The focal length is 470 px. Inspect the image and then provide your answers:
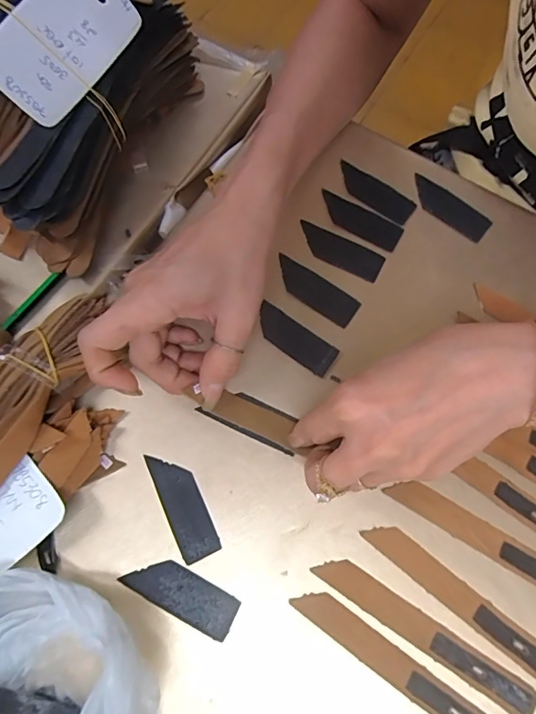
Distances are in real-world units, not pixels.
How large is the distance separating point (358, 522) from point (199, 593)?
0.098 meters

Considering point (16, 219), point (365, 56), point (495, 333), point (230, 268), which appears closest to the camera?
point (495, 333)

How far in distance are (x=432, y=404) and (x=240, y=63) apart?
325mm

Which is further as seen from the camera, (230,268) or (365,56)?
(365,56)

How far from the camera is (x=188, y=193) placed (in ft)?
1.137

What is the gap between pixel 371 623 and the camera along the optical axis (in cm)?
26.8

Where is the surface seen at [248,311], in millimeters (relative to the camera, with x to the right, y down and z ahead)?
(-11, -27, 262)

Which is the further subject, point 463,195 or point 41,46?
point 463,195

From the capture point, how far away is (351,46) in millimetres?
302

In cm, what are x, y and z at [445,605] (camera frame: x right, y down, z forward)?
(9.8, 13.6, 27.1)

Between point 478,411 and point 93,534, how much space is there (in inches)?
8.66

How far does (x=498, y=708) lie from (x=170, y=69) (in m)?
0.446

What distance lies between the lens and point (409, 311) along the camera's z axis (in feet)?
1.046

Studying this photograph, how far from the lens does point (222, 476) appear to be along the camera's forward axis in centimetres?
28.8

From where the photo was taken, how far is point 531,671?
26.2 centimetres

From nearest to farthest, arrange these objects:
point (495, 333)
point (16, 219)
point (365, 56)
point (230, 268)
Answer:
point (495, 333) < point (230, 268) < point (16, 219) < point (365, 56)

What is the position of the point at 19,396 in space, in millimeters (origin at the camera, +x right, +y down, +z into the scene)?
(-140, 21, 264)

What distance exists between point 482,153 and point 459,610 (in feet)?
1.098

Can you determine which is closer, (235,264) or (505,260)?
(235,264)

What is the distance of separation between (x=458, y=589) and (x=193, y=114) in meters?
0.372

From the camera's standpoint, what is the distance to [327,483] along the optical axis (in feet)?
0.755

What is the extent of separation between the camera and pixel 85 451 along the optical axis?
27.3cm

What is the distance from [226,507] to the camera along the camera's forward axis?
28.3 centimetres
